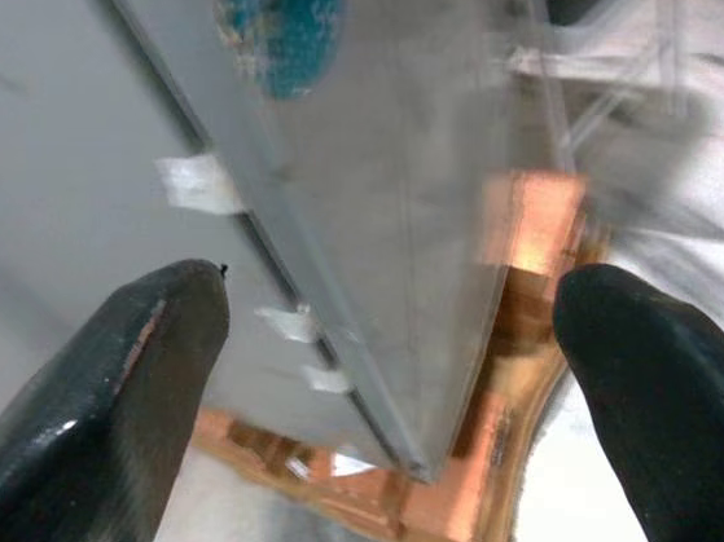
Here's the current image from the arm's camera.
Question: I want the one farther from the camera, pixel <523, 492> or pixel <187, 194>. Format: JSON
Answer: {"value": "pixel <523, 492>"}

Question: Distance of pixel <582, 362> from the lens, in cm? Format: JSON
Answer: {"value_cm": 9.6}

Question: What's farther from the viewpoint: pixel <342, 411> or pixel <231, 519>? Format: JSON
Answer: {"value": "pixel <231, 519>"}

